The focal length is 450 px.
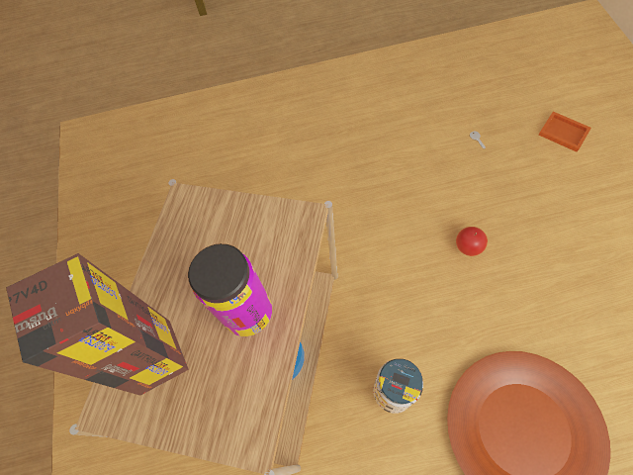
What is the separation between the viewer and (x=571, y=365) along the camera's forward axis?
81.5 cm

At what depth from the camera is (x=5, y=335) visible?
1734 mm

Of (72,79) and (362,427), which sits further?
(72,79)

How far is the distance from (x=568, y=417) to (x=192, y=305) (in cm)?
66.4

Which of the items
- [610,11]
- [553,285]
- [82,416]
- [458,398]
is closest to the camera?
[82,416]

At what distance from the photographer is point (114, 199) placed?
1.044 meters

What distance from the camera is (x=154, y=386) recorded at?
0.552 metres

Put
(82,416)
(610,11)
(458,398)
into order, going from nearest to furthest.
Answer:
(82,416)
(458,398)
(610,11)

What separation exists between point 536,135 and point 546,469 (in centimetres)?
70.2

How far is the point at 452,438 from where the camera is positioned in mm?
762

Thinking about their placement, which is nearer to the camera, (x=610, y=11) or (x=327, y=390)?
(x=327, y=390)

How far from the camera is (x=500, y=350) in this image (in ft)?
2.740

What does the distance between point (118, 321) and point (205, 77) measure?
2090mm

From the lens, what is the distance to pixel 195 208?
66.7 cm

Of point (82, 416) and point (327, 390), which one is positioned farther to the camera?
point (327, 390)

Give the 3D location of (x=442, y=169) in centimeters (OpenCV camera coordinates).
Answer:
(28.7, -15.4, 101.7)

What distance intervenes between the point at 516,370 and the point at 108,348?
695 millimetres

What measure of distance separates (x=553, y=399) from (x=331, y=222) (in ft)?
1.670

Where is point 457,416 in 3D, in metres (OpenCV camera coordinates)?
(0.245, 0.311, 0.779)

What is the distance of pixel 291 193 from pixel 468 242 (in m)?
0.397

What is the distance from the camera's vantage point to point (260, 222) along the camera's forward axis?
0.649 meters

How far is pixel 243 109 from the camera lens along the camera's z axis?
3.728 feet

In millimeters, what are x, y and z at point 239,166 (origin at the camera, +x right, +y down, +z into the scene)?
(-181, -167, 1060)
